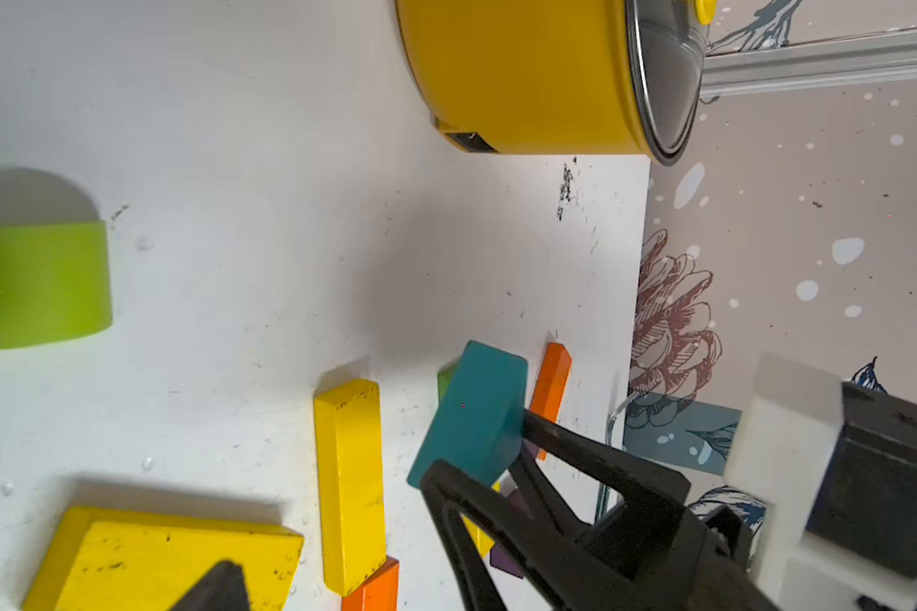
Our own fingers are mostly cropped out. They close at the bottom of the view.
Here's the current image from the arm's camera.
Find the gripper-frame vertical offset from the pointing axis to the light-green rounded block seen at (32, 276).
up by 27 mm
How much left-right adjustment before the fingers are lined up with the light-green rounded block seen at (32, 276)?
left by 112 mm
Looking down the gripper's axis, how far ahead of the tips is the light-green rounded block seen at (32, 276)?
61 mm
